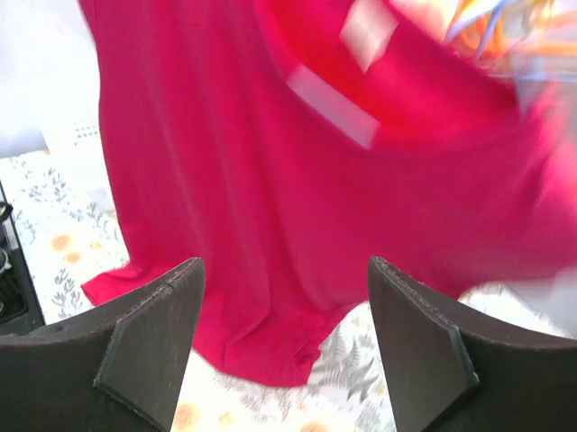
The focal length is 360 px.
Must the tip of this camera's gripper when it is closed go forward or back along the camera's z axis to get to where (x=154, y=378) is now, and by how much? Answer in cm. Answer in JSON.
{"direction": "back", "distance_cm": 5.4}

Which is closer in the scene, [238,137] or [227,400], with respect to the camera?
[238,137]

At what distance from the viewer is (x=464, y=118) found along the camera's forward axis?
197 millimetres

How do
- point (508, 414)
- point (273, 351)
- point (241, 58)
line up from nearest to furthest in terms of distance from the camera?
1. point (508, 414)
2. point (241, 58)
3. point (273, 351)

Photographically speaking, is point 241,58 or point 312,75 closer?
point 312,75

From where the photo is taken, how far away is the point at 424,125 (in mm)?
208

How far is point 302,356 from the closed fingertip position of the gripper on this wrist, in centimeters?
36.9

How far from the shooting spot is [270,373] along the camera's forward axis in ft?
1.574

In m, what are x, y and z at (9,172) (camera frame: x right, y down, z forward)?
(-0.539, -0.092, 0.675)

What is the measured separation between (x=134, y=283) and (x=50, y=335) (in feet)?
1.698

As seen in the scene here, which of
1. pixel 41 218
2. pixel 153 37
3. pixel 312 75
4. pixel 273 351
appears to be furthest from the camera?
pixel 41 218

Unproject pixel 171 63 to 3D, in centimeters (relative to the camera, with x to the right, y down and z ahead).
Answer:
(-8.9, -11.9, 26.8)

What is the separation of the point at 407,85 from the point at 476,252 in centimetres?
12.3

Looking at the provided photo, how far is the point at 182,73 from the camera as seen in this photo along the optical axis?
27.0 cm

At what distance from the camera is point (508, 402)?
5.8cm

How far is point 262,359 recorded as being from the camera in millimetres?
468

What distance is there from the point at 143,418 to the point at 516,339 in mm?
87

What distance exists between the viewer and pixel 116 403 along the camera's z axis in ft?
0.246

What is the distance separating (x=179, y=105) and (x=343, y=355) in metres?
0.432

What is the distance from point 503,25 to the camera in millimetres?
328

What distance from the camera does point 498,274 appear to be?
0.802ft

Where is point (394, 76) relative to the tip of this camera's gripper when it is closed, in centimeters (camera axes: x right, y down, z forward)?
(6.2, -10.1, 5.2)

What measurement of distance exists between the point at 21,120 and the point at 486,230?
2.782 feet

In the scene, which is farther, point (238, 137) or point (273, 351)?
point (273, 351)

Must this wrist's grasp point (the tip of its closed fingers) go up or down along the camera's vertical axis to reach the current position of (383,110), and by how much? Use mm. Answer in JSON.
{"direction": "up", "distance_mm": 85}

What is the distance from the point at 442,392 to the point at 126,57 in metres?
0.314

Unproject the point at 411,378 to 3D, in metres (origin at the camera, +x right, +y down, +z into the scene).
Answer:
(0.034, 0.044, 0.097)
